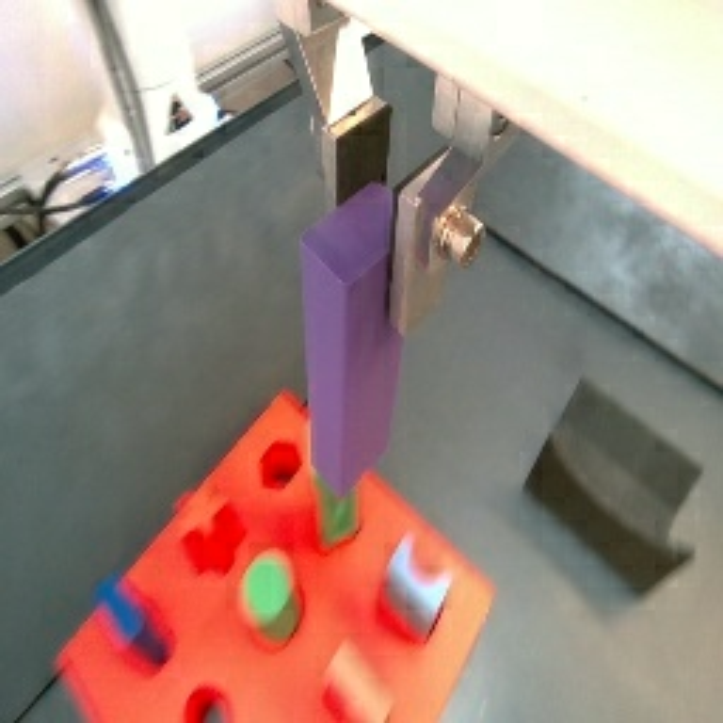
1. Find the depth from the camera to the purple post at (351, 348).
~5.7 inches
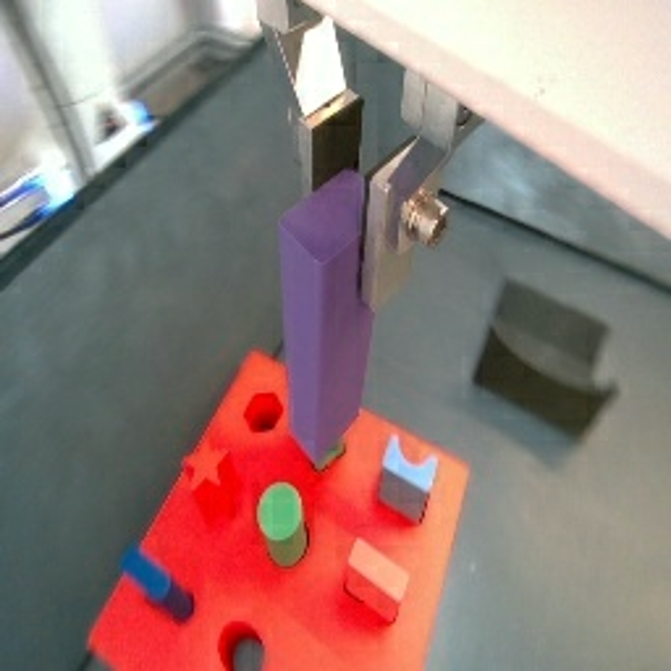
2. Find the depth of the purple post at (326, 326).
~5.8 inches
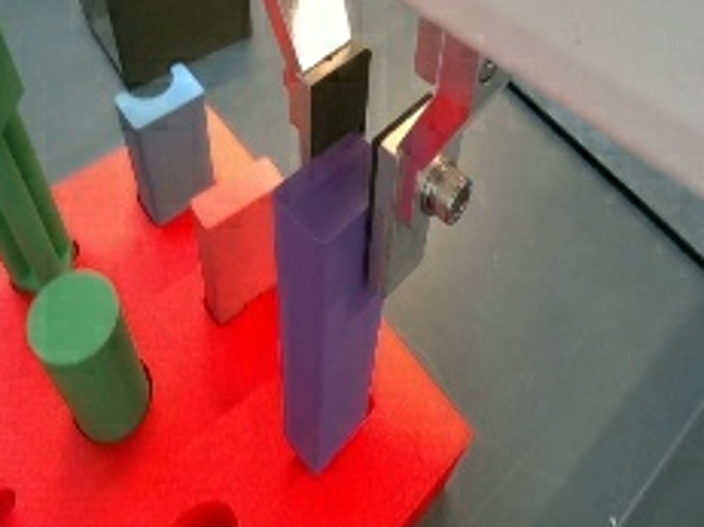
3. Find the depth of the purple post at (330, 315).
~5.7 inches
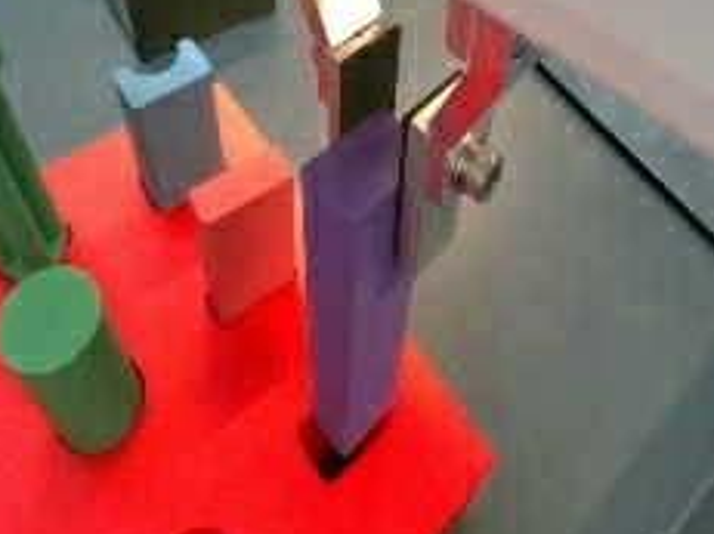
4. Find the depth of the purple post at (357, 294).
~5.6 inches
